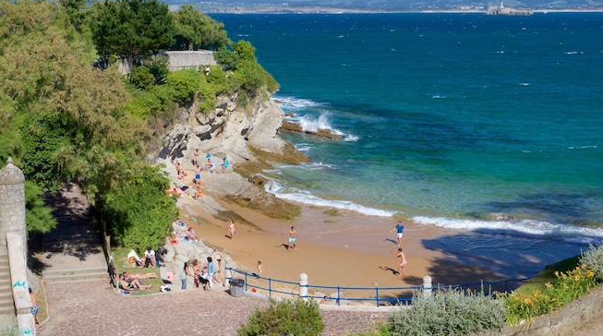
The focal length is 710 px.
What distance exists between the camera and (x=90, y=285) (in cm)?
2056

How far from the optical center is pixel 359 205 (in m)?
38.1

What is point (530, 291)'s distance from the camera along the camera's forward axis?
54.5 feet

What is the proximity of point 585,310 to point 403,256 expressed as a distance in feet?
44.2

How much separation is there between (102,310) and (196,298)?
8.10 feet

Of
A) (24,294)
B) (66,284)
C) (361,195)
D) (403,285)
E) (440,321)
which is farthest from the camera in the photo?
(361,195)

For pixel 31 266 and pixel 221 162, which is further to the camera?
pixel 221 162

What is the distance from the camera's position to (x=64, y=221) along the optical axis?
25.3 meters

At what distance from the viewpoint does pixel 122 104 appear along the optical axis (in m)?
22.4

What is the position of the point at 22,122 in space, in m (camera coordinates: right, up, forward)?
(-8.35, 1.37, 21.28)

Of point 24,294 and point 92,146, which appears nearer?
point 24,294

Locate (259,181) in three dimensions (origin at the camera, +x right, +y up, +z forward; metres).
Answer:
(-2.41, -0.77, 41.40)

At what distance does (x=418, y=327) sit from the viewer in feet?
44.3

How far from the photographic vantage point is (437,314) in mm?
13652

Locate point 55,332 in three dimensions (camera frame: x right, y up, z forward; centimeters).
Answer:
(-586, -393, 1706)

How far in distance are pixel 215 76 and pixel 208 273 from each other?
26211 millimetres

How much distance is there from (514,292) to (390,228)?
17.9m

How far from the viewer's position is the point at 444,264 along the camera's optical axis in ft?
96.5

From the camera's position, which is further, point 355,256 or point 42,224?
point 355,256

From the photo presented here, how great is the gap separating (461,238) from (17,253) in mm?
20711

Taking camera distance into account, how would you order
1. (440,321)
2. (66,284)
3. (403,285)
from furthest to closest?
1. (403,285)
2. (66,284)
3. (440,321)

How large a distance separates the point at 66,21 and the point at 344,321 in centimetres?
2223

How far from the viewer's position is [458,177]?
146 feet
